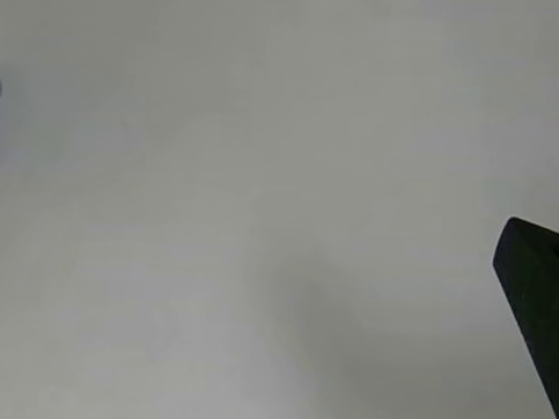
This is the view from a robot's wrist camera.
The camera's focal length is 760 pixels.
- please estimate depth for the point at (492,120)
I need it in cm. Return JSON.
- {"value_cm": 29.0}
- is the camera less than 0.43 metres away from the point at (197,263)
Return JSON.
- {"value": true}
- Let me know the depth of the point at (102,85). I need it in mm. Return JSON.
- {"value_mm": 318}
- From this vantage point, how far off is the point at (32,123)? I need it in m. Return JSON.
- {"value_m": 0.317}
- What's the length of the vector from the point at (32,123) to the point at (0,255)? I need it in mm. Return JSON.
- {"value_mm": 59}
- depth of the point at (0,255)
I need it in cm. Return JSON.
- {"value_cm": 30.0}
